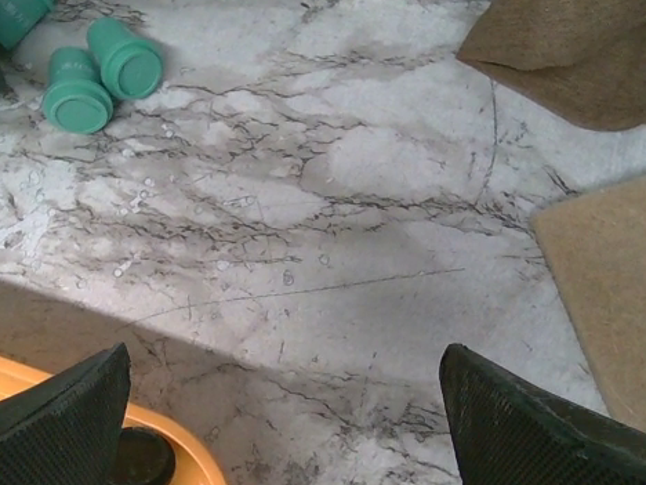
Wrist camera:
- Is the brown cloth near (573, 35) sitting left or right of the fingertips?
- Right.
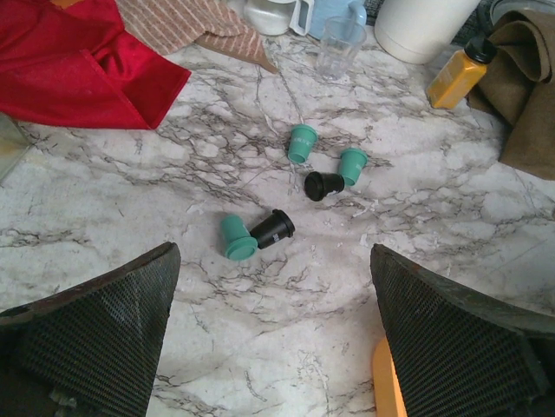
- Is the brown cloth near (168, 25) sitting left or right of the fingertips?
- Left.
